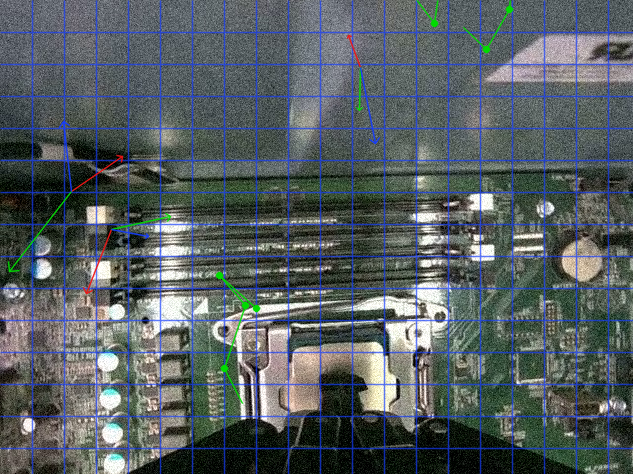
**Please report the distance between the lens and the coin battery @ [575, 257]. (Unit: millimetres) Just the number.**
175

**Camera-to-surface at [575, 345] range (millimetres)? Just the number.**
183

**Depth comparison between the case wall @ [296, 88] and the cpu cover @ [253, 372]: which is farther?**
cpu cover

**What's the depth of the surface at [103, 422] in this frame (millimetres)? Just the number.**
161

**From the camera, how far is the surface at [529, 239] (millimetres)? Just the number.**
179

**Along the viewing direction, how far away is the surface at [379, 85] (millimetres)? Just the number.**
72

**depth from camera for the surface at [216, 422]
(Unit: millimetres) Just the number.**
166

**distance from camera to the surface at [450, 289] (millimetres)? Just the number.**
175

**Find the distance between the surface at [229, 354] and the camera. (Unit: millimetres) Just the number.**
165

